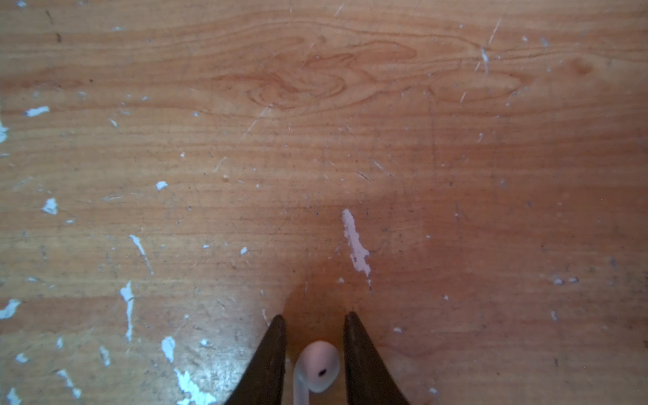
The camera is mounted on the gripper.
Question: how much the gripper must go left-right, up-down and front-back for touching the earbud in inches? Format: JSON Use signs: + is right and down and forward.
Answer: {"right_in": 0.1, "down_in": 0.4, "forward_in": -0.3}

